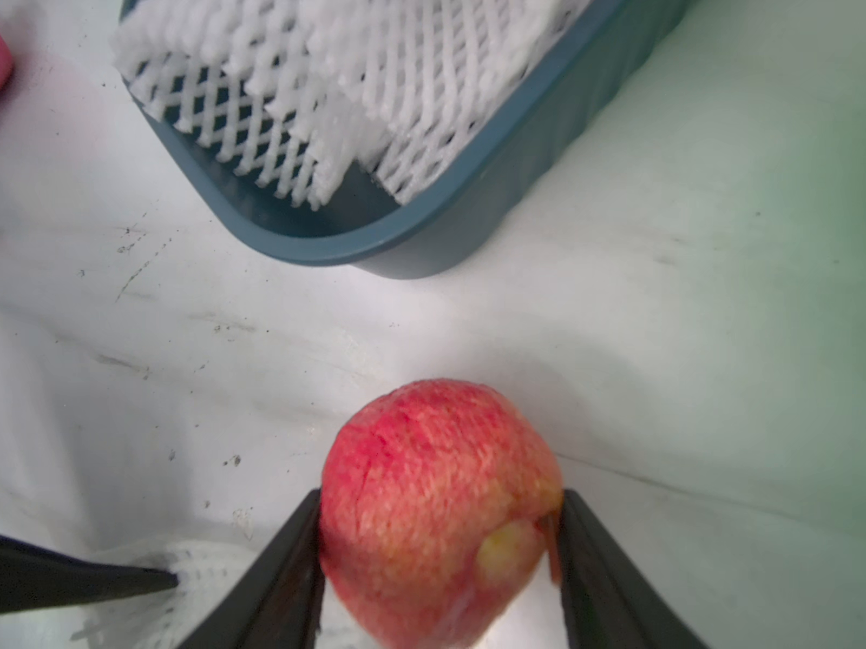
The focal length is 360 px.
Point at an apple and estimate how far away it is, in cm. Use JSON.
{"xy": [440, 490], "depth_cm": 7.7}
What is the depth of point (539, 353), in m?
0.130
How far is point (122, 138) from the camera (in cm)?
23.0
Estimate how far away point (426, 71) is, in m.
0.095
